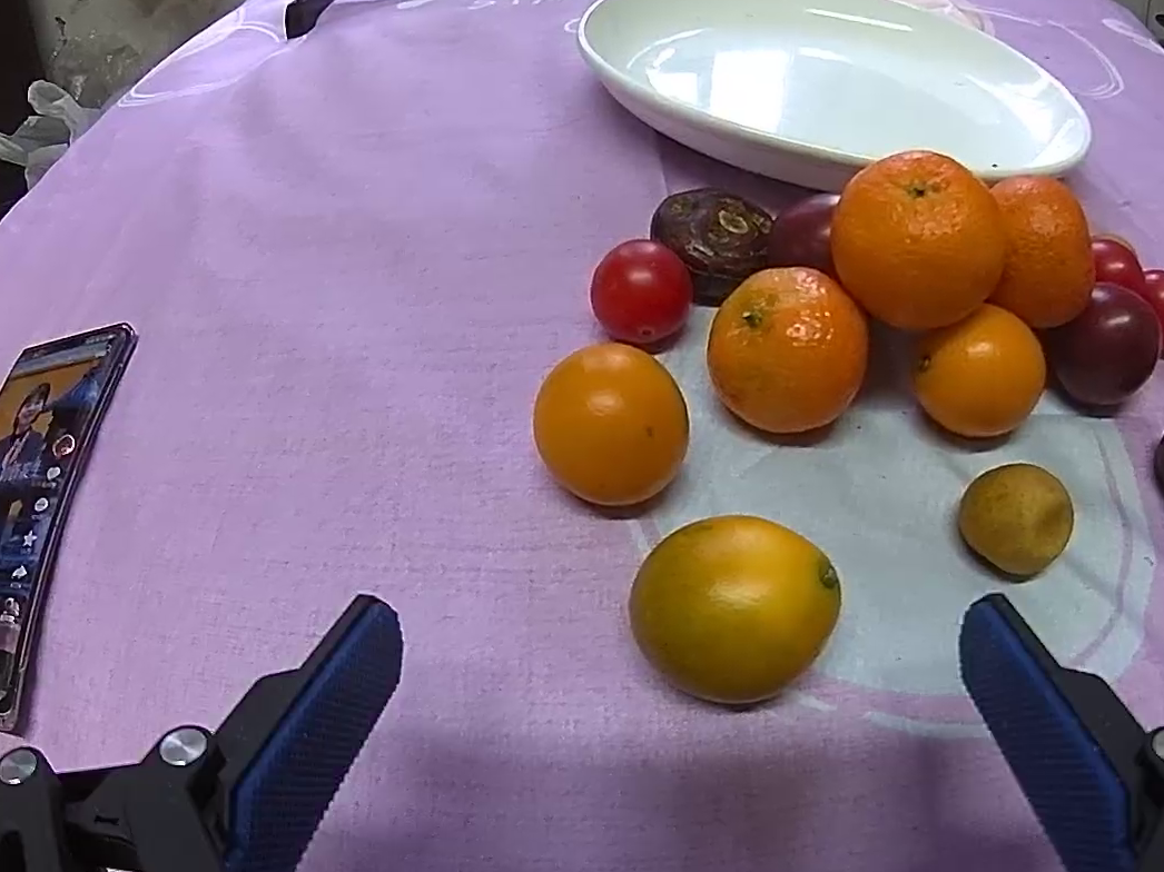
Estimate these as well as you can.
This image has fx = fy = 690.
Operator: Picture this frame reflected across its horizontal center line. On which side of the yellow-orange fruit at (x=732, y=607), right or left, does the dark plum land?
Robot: right
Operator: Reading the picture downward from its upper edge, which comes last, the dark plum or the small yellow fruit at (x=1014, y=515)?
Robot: the small yellow fruit
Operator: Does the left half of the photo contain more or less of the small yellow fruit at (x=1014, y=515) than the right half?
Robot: less
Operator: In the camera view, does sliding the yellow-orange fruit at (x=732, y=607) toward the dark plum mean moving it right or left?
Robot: right
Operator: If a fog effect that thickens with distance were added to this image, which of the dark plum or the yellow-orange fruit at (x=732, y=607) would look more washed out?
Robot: the dark plum
